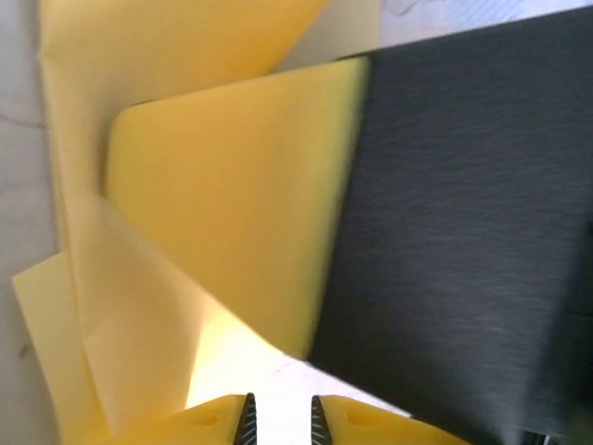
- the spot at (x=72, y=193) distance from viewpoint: 6.9 cm.
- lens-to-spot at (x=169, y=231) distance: 6.4 cm.
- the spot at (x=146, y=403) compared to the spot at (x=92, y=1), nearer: The spot at (x=92, y=1).
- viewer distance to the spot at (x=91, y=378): 8.0 cm.
